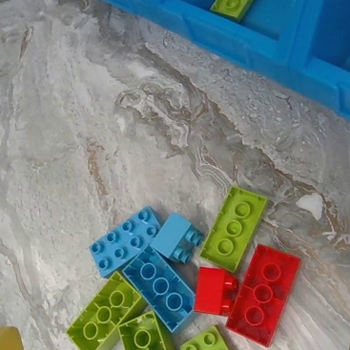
Prompt: The gripper needs to line up with the loose legos at pixel (x=181, y=304); what side-to-side move does that take?
Response: Left 0.001 metres.

Prompt: How far back from the lens is the loose legos at pixel (x=181, y=304)?
Response: 0.272 metres.

